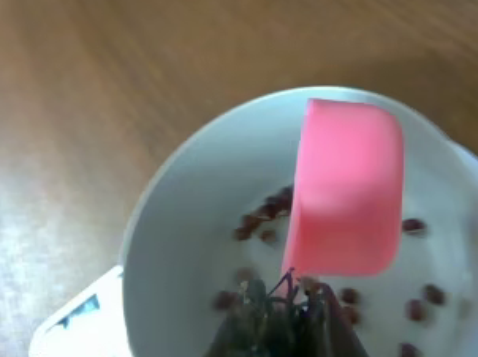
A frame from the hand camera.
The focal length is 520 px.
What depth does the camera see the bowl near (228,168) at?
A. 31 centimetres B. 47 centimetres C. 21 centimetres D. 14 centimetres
C
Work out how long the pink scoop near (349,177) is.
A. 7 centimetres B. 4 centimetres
B
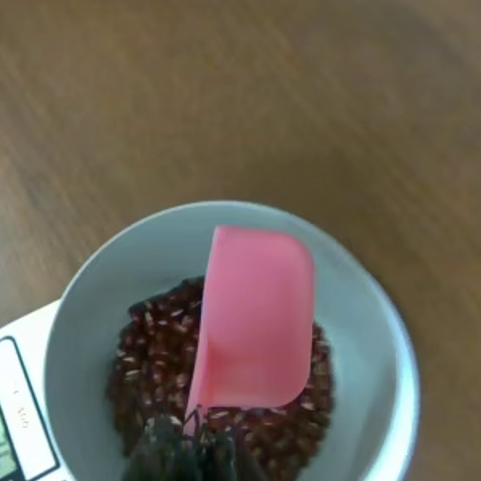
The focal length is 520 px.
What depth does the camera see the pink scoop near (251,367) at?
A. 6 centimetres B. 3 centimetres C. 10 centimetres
C
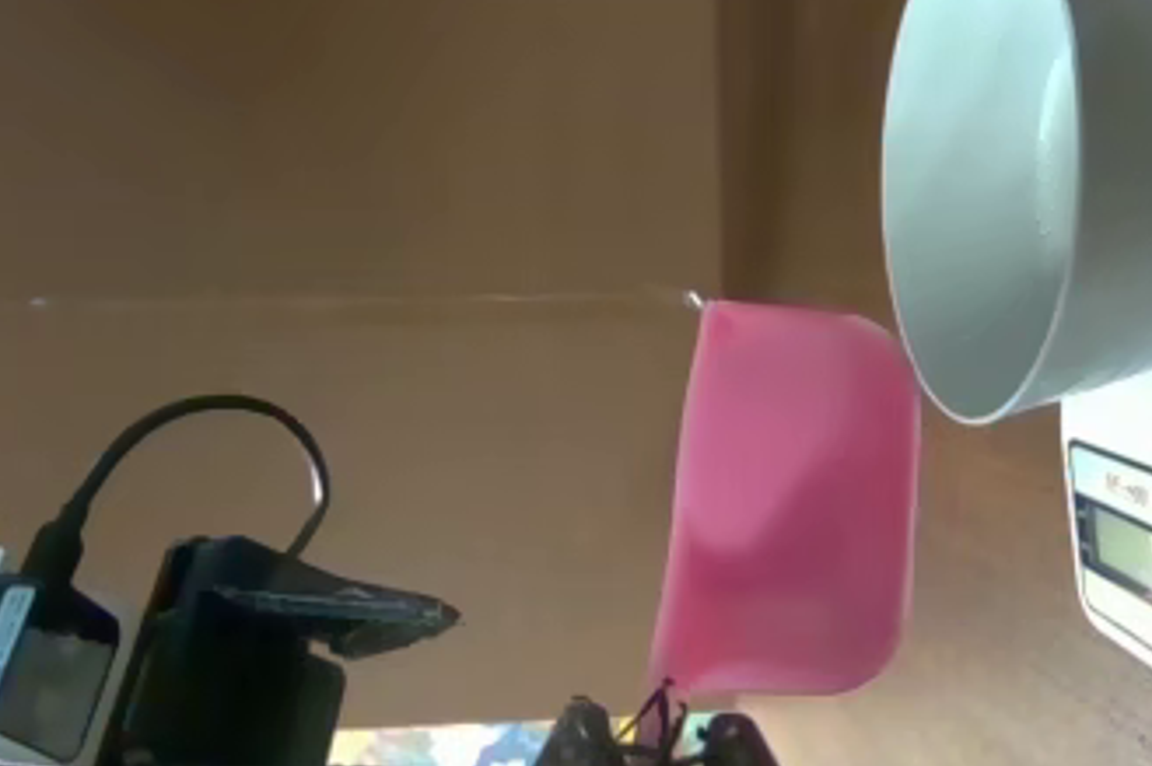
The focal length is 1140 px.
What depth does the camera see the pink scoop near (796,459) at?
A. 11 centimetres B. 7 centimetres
A
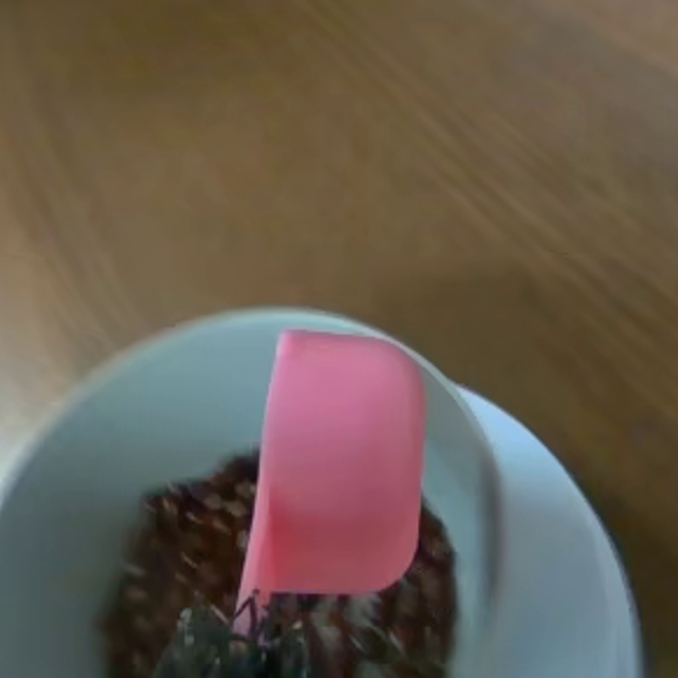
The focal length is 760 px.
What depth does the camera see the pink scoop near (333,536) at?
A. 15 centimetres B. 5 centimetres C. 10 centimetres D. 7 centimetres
C
